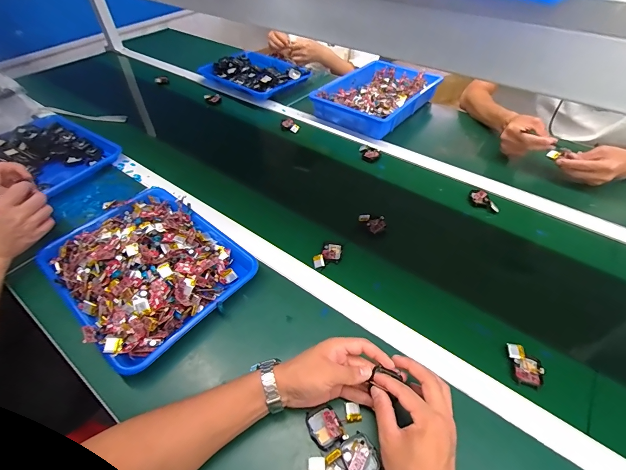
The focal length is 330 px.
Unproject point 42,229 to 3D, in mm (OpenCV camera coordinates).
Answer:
(-466, -9, 560)

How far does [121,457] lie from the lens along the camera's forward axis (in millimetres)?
334

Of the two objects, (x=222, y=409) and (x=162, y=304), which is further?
(x=162, y=304)

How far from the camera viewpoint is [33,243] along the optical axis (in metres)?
0.558

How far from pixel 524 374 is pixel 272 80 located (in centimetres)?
92.8

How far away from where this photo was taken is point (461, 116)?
0.928 metres

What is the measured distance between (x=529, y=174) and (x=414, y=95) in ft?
1.149

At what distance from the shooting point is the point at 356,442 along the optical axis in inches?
15.18

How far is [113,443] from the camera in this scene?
1.132 ft

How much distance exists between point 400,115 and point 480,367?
62.5cm

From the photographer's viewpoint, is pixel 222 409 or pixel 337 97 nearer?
pixel 222 409

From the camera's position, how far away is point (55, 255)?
57.0 cm

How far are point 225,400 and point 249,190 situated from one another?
74.6 centimetres

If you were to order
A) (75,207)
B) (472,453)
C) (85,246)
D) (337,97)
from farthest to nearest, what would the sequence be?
(337,97) → (75,207) → (85,246) → (472,453)

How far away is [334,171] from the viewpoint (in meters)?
1.433

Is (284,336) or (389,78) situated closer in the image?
(284,336)

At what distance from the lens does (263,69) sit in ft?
3.531

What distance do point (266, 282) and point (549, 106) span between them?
0.897 meters

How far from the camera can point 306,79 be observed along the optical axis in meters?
1.029

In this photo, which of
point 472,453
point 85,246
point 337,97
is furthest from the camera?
point 337,97

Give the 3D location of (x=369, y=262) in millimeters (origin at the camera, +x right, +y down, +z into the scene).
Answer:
(99, 49, 576)

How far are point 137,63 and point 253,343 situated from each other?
1283mm

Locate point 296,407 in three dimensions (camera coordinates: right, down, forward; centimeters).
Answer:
(-2.0, 21.1, 39.7)
